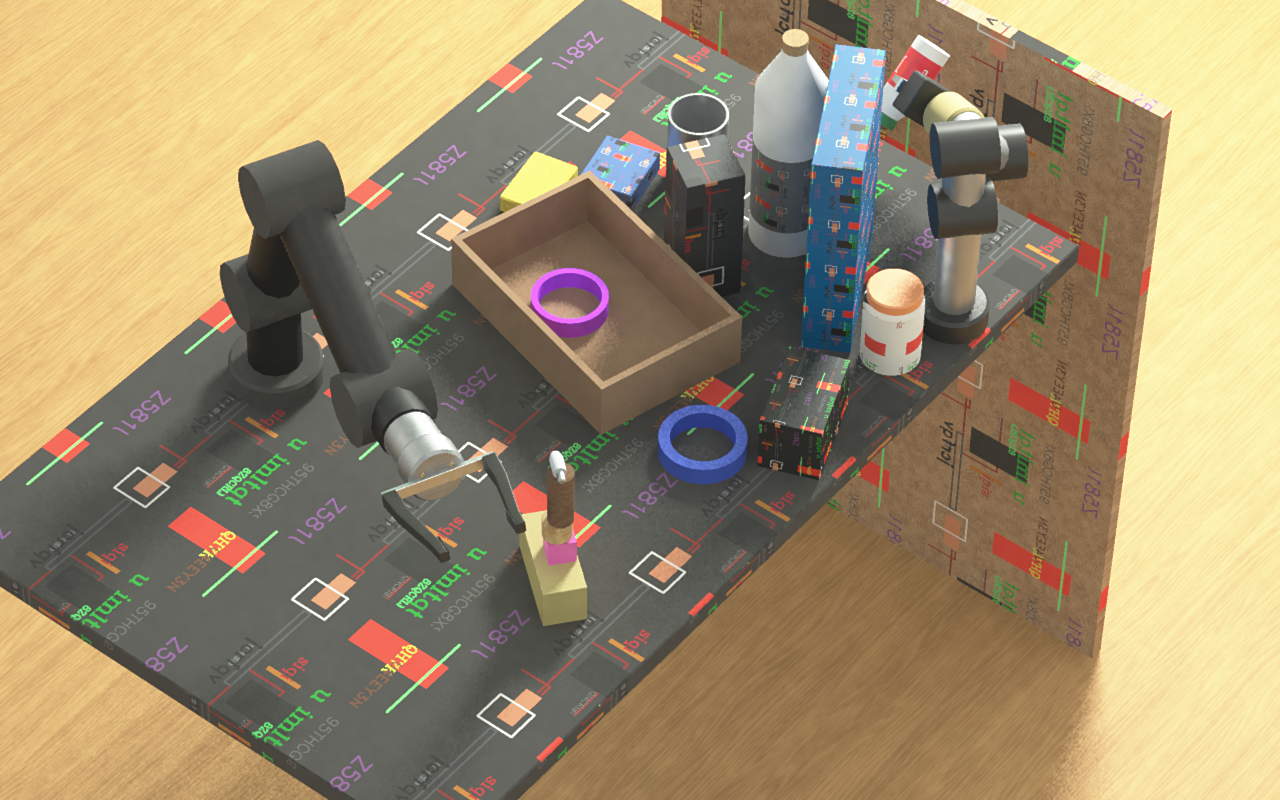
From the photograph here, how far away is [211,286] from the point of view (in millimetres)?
6806

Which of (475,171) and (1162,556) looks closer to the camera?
(475,171)

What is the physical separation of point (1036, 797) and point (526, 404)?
1116mm

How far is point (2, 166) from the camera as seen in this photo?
6.972m

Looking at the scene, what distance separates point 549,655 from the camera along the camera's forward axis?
16.963 ft

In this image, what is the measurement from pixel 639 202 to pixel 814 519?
966 millimetres

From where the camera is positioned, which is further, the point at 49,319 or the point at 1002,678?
the point at 49,319

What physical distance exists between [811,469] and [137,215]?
6.065 ft

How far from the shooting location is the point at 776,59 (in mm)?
5436

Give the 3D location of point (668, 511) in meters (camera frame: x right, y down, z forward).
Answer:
(0.032, 0.126, 5.320)

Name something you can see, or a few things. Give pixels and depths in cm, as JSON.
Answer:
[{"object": "box", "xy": [803, 413], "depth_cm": 532.1}]

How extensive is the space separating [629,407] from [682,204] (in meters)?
0.246

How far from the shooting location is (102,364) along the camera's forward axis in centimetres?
669.4

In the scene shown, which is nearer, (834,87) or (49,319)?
(834,87)

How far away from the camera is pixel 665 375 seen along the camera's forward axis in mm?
5407

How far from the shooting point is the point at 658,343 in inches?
216.50

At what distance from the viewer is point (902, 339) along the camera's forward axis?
17.793 feet

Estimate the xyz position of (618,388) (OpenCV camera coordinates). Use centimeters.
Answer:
(-2.4, -1.3, 536.6)
